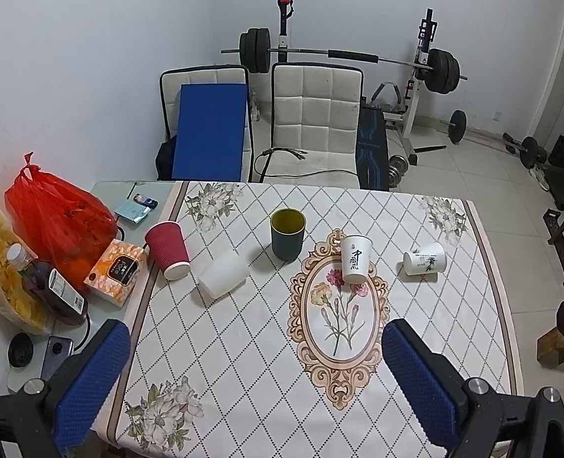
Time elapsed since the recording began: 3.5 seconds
- Give me the depth of the spot at (253, 391).
- 49.3 cm.
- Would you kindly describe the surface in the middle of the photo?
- It is a table with a pale covering printed with a diamond lattice and flowers.
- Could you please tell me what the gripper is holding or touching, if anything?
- The grippers at the bottom corners don't appear to be holding or touching anything.
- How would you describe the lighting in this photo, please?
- Bright and fairly even
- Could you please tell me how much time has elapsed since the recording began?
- 3.5 seconds
